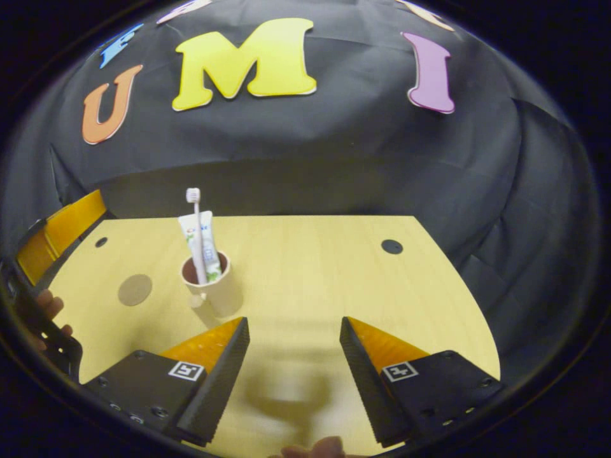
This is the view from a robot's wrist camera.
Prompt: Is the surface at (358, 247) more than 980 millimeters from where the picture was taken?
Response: no

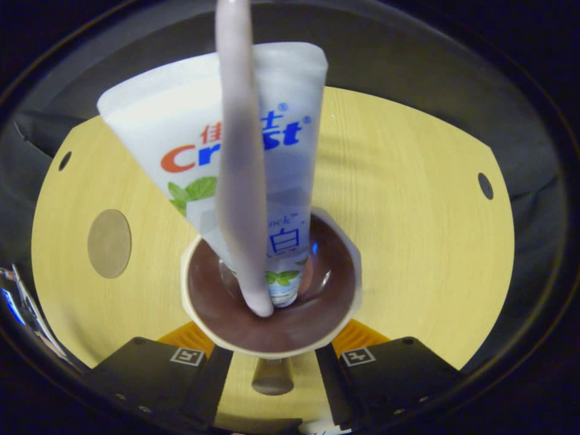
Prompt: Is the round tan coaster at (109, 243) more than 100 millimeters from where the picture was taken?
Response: yes

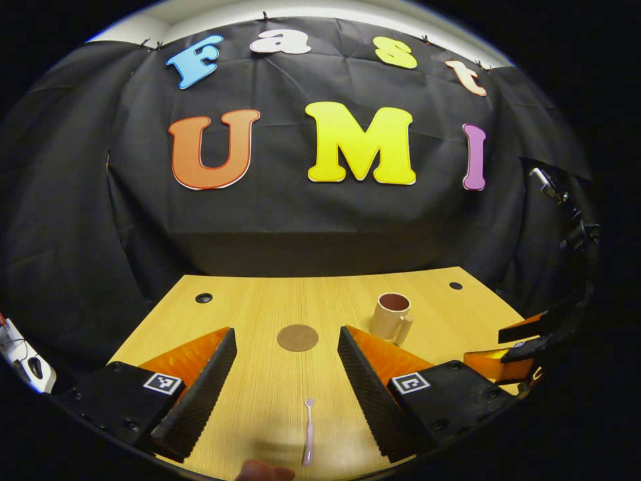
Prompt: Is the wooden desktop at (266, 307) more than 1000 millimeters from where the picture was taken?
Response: no

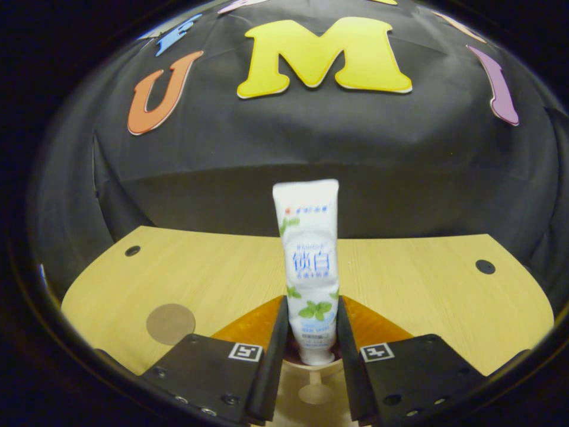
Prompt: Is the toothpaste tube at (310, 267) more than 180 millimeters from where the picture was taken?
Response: no

